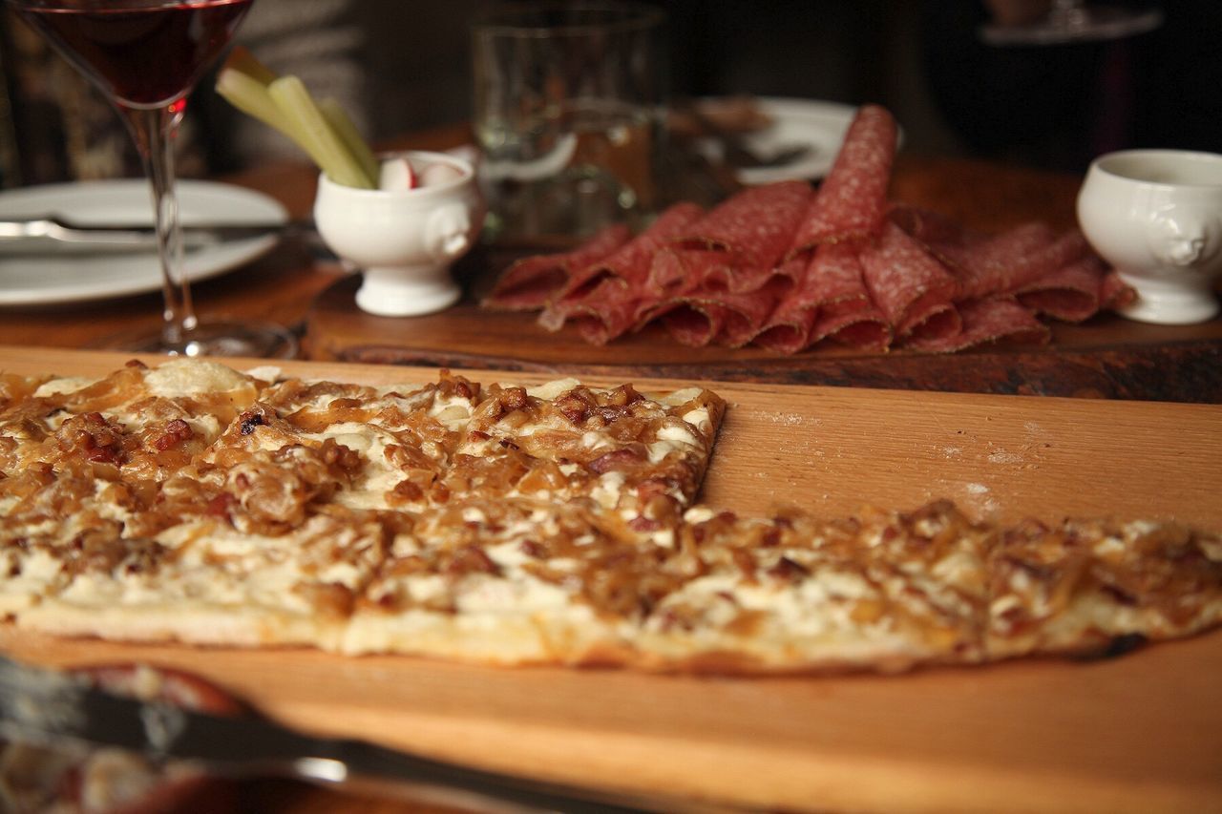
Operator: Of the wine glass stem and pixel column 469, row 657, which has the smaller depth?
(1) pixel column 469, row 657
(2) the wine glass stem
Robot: (1)
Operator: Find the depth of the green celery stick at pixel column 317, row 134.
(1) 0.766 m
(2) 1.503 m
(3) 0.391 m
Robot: (1)
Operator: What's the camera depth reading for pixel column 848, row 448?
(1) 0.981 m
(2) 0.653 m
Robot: (2)
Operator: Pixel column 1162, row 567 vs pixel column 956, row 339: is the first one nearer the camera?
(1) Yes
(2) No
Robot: (1)
